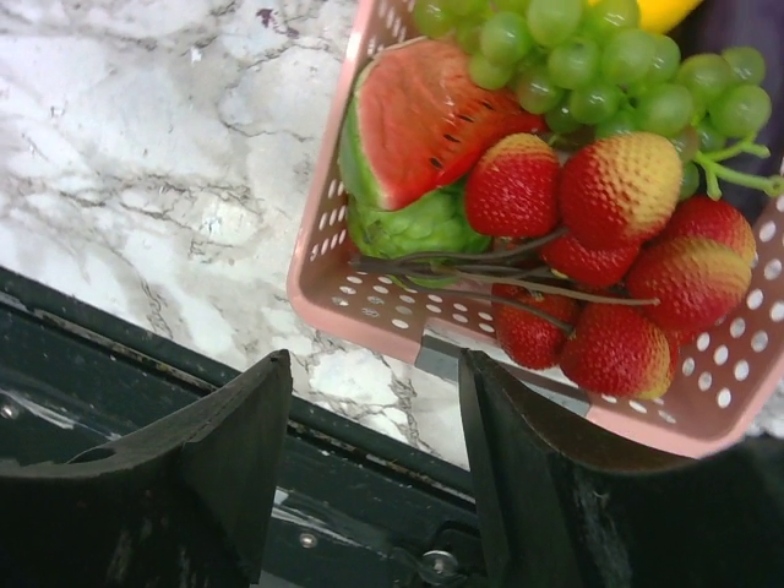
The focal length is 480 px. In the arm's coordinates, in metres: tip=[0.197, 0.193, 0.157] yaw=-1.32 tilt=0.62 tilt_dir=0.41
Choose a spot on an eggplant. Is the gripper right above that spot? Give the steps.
Eggplant: pixel (719, 25)
Where the gripper would land: (409, 282)
Error right in the picture ≈ 0.132 m
Error up in the picture ≈ 0.113 m
Picture right, in the arm's axes = (cos(yaw), sin(yaw)) = (cos(-1.32), sin(-1.32)) = (0.248, -0.969)
Picture up, in the arm's axes = (-sin(yaw), cos(yaw)) = (0.969, 0.248)
Move = error right × picture right + error up × picture up = 0.132 × (0.248, -0.969) + 0.113 × (0.969, 0.248) = (0.142, -0.100) m
Target = tip + move = (0.197, 0.193) + (0.142, -0.100) = (0.339, 0.093) m
Distance to move = √(0.142² + (-0.100)²) = 0.174 m
Lined up (within 0.02 m)? 0.174 ≥ 0.02, so no
